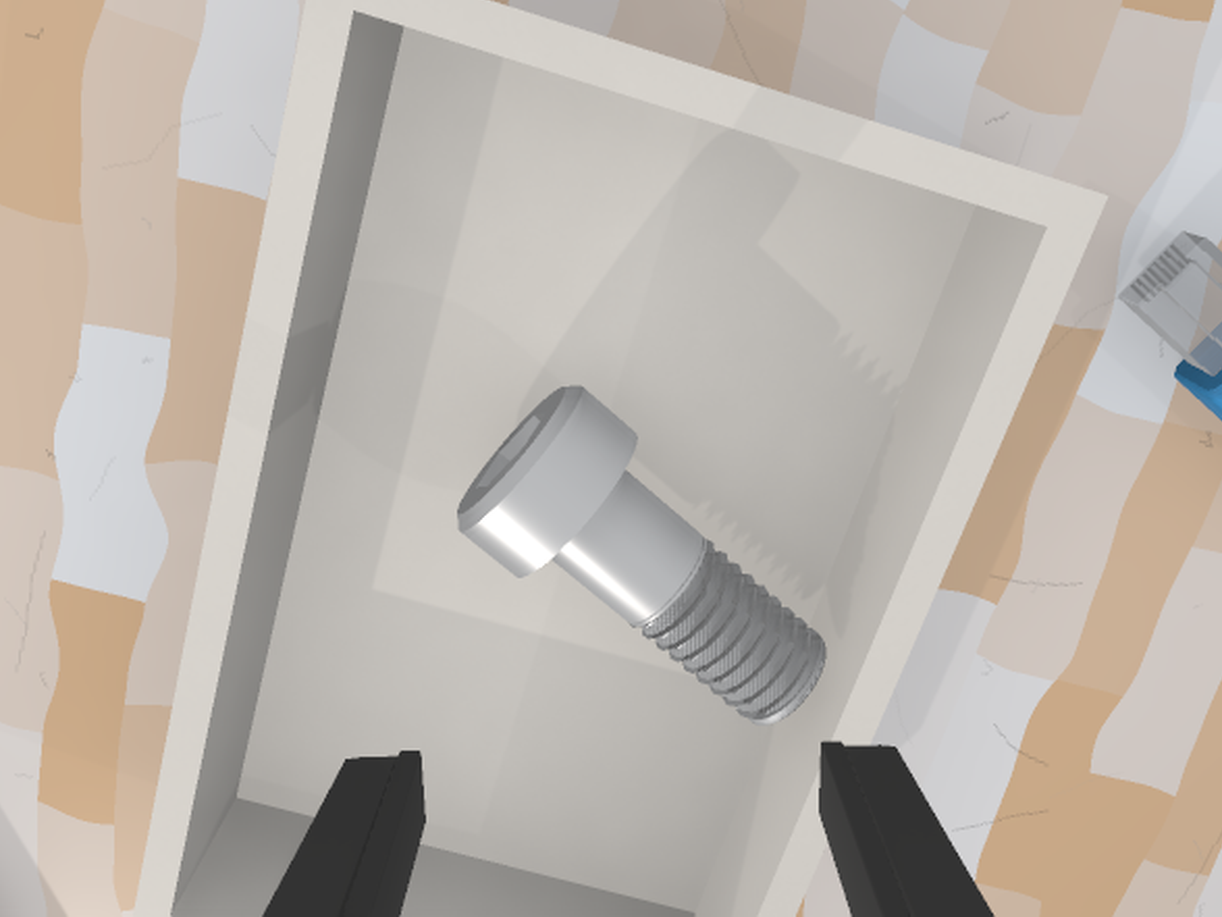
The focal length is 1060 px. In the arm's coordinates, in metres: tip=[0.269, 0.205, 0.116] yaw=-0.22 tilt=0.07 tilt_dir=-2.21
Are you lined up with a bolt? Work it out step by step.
Bolt: at (636, 556)
Where the gripper would land: (626, 614)
Gap right in the picture ≈ 0.001 m
Gap up in the picture ≈ 0.009 m
Picture right, in the arm's axes = (cos(yaw), sin(yaw)) = (cos(-0.22), sin(-0.22)) = (0.976, -0.218)
Picture up, in the arm's axes = (-sin(yaw), cos(yaw)) = (0.218, 0.976)
Move = gap right × picture right + gap up × picture up = 0.001 × (0.976, -0.218) + 0.009 × (0.218, 0.976) = (0.003, 0.009) m
Target = tip + move = (0.269, 0.205) + (0.003, 0.009) = (0.272, 0.214) m
Distance to move = √(0.003² + 0.009²) = 0.009 m
Lined up (within 0.02 m)? 0.009 < 0.02, so yes
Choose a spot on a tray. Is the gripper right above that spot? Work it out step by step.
Tray: at (693, 317)
Where the gripper would land: (626, 614)
Gap right in the picture ≈ 0.009 m
Gap up in the picture ≈ 0.036 m
Picture right, in the arm's axes = (cos(yaw), sin(yaw)) = (cos(-0.22), sin(-0.22)) = (0.976, -0.218)
Picture up, in the arm's axes = (-sin(yaw), cos(yaw)) = (0.218, 0.976)
Move = gap right × picture right + gap up × picture up = 0.009 × (0.976, -0.218) + 0.036 × (0.218, 0.976) = (0.017, 0.033) m
Target = tip + move = (0.269, 0.205) + (0.017, 0.033) = (0.286, 0.238) m
Distance to move = √(0.017² + 0.033²) = 0.037 m
Lined up (within 0.02 m)? 0.037 ≥ 0.02, so no
